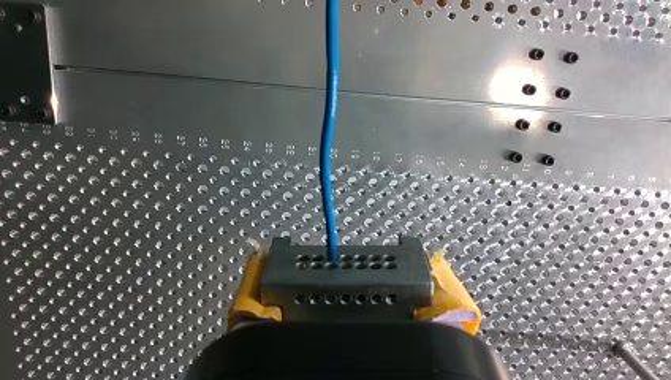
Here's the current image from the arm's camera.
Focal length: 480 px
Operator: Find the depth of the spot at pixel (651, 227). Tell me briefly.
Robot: Roughly 0.463 meters.
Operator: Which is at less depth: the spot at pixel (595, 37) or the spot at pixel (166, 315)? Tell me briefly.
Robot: The spot at pixel (595, 37), by the look of it.
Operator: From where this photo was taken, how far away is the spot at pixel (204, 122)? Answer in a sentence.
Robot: I'd estimate 0.430 meters.
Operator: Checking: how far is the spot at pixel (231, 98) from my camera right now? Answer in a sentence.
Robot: The depth is 0.424 meters.
